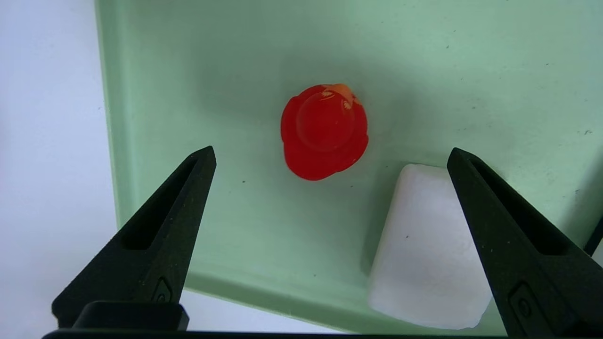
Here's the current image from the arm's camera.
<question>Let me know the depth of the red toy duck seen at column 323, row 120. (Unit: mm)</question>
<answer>139 mm</answer>
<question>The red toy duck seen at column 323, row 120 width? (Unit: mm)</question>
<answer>45 mm</answer>
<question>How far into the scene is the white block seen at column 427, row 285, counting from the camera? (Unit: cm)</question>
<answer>16.2 cm</answer>
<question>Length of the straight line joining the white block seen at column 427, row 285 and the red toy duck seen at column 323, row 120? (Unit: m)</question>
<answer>0.103 m</answer>
